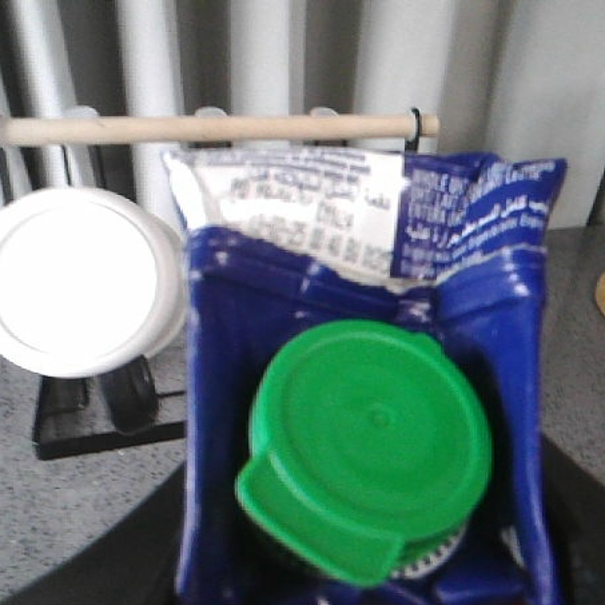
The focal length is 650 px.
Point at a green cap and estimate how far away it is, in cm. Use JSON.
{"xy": [366, 468], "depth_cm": 8.0}
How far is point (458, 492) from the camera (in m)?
0.081
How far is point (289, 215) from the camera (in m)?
0.093
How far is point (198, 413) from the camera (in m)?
0.077
